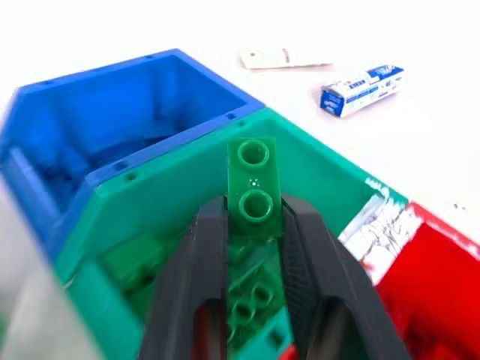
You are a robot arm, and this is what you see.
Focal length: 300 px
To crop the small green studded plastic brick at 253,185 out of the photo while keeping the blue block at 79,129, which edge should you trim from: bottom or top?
bottom
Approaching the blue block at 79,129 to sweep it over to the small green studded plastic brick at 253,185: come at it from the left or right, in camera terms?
left
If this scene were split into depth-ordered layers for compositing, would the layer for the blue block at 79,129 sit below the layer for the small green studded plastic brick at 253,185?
yes
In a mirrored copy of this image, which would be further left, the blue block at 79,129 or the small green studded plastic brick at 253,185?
the small green studded plastic brick
